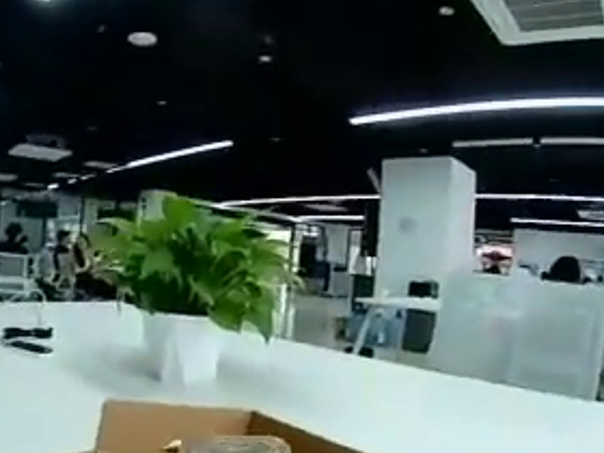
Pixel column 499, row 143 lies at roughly 4.97 meters from the camera.
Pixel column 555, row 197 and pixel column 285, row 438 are 5.87 meters apart.
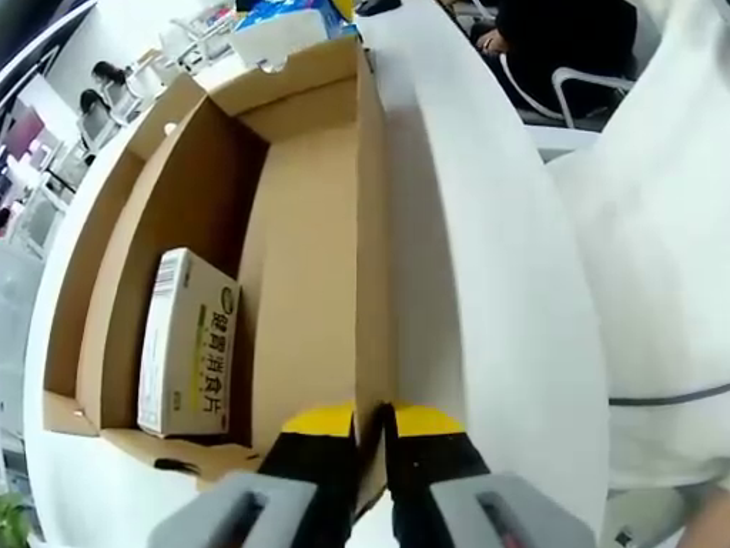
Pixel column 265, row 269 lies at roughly 0.23 meters from the camera.
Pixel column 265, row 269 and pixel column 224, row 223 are 0.07 meters apart.
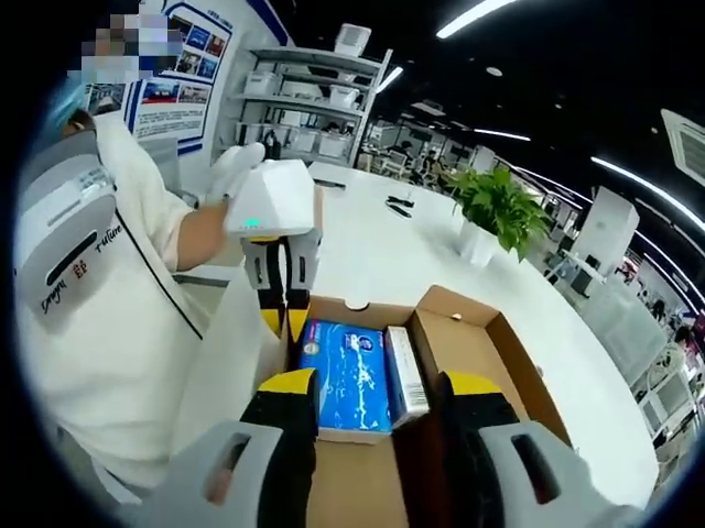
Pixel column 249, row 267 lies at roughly 0.22 meters from the camera.
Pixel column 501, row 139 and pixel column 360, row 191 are 5.26 meters apart.
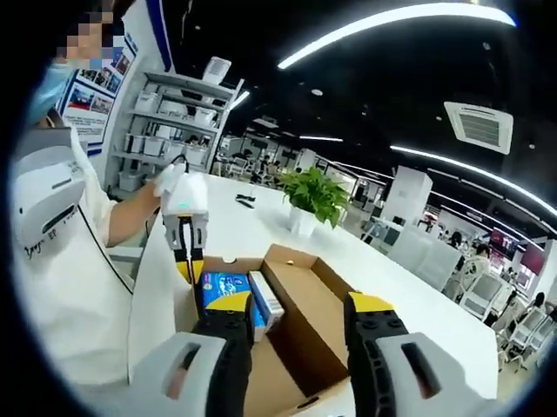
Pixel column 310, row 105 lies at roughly 3.69 meters from the camera.
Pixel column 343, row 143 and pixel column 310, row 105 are 1.75 meters apart.
